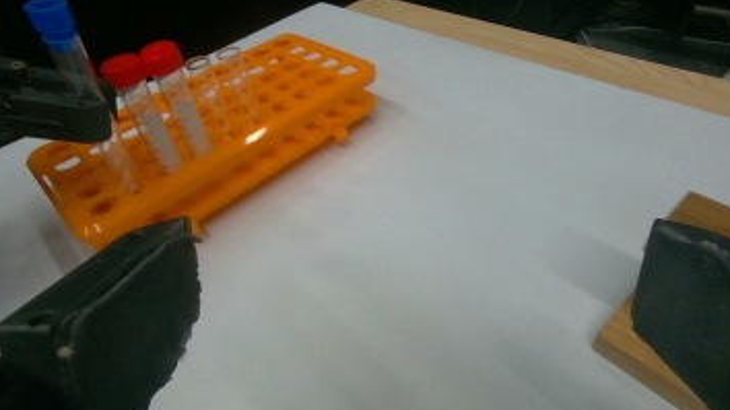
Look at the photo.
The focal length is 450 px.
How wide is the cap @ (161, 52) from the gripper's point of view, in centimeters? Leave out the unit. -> 2.0
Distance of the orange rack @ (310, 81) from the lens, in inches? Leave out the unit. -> 13.8
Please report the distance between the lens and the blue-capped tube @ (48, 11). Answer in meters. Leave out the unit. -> 0.192
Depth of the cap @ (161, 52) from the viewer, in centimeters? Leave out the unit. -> 24.4
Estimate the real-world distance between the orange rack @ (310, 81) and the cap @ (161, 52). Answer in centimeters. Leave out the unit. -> 12.8
